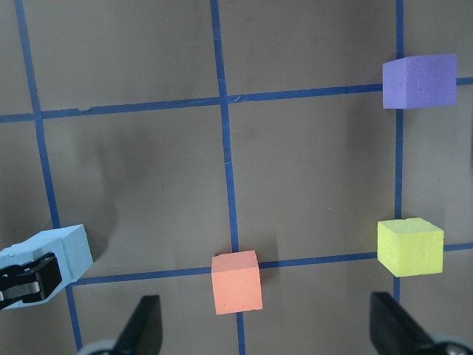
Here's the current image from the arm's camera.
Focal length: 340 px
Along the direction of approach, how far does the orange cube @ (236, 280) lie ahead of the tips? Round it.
0.27 metres
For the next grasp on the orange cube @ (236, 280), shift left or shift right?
left
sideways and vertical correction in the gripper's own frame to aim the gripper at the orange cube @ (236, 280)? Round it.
0.01 metres left, then 0.10 metres down
